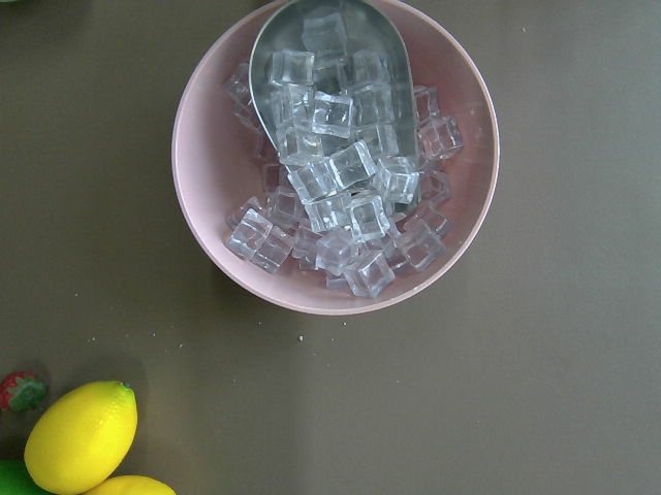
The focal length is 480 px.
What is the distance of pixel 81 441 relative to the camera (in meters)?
0.335

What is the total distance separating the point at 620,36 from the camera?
380 mm

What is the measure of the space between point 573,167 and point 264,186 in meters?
0.245

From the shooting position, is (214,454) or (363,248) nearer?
(363,248)

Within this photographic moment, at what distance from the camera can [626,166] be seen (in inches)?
14.88

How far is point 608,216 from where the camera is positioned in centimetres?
37.8

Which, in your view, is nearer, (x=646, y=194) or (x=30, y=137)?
(x=646, y=194)

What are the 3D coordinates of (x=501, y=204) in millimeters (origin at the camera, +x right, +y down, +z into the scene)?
(136, -33, 382)

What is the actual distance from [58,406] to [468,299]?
319 mm

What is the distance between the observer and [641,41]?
1.245 feet

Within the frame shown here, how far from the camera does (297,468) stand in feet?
1.265

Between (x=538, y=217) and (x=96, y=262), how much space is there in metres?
0.363

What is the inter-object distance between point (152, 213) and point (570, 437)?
0.382 m

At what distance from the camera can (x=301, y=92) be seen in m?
0.305

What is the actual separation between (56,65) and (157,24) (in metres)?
0.093

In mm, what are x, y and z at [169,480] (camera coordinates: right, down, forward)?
(-132, 192, 390)

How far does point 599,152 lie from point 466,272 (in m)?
0.143

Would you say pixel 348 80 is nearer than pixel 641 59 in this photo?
Yes

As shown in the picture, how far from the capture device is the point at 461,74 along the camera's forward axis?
0.300 metres

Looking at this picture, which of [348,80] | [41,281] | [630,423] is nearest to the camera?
[348,80]

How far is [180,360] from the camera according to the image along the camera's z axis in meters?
0.392

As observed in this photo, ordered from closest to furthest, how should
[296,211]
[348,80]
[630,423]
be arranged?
[348,80], [296,211], [630,423]

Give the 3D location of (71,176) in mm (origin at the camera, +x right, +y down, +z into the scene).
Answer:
(-218, -58, 401)
